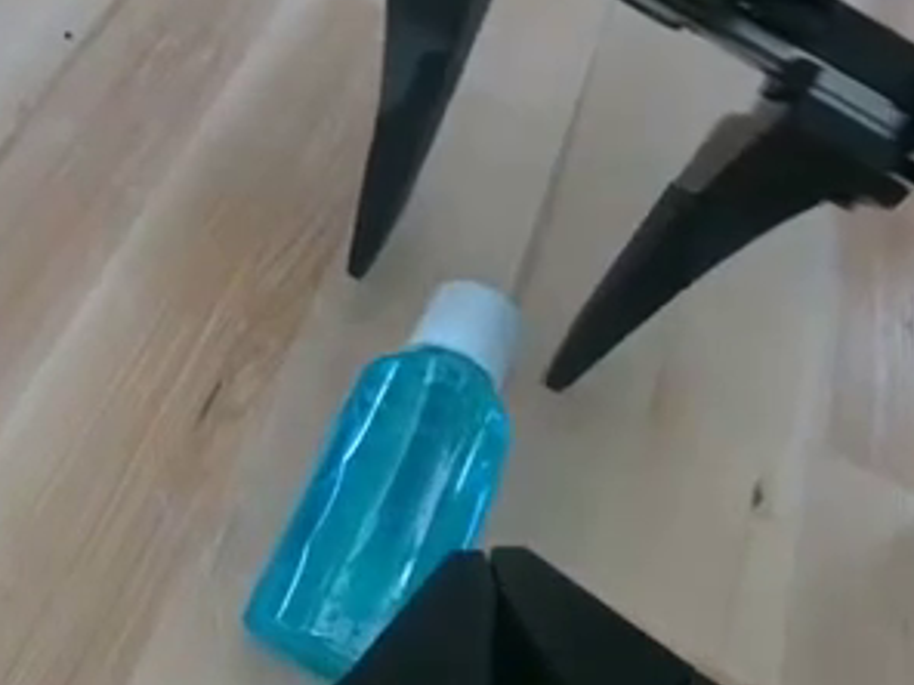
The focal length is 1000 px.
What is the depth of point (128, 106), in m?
0.242
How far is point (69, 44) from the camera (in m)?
0.244
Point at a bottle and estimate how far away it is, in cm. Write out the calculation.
Pixel: (387, 513)
Opposite edges: (328, 443), (484, 519)
Span in the image = sqrt((484 - 328)^2 + (519 - 443)^2) = 174 px
Real span ≈ 3.5 cm
Depth = focal length * real span / span in the image = 1000 * 3.5 / 174 = 20.1 cm
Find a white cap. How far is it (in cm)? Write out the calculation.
Pixel: (470, 322)
Opposite edges: (429, 302), (510, 347)
Span in the image = sqrt((510 - 429)^2 + (347 - 302)^2) = 93 px
Real span ≈ 2.1 cm
Depth = focal length * real span / span in the image = 1000 * 2.1 / 93 = 22.6 cm
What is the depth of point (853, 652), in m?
0.241
